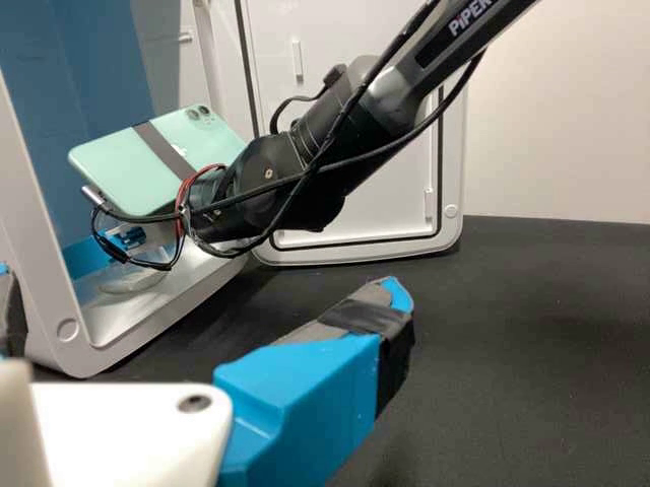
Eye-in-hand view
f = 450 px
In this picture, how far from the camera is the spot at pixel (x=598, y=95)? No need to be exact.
The camera is 57 cm from the spot at pixel (x=598, y=95).

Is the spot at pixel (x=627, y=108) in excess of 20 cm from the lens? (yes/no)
yes

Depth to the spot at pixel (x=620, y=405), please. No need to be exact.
31 cm from the camera.

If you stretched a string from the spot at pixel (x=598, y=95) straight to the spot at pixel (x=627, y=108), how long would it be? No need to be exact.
~4 cm

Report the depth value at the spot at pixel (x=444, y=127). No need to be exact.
Roughly 50 cm from the viewpoint.

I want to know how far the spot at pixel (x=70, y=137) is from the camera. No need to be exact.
The camera is 56 cm from the spot at pixel (x=70, y=137).

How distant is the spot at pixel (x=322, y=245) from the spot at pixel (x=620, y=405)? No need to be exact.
roughly 33 cm

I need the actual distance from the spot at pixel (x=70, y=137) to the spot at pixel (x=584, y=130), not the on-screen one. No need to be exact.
~64 cm

